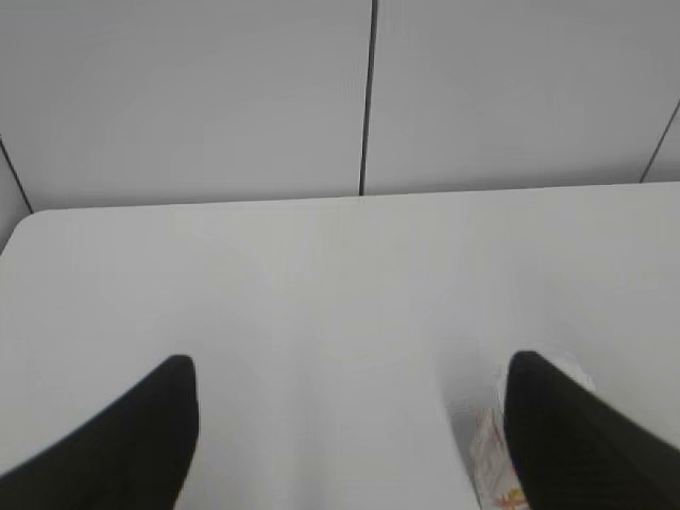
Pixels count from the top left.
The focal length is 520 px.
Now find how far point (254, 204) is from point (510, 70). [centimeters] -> roughly 32.7 cm
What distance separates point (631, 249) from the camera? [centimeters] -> roughly 58.1 cm
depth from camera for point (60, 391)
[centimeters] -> roughly 43.4 cm
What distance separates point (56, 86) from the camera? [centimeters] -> roughly 53.4 cm
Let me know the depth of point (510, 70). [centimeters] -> roughly 57.7 cm
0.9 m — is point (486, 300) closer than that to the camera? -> yes
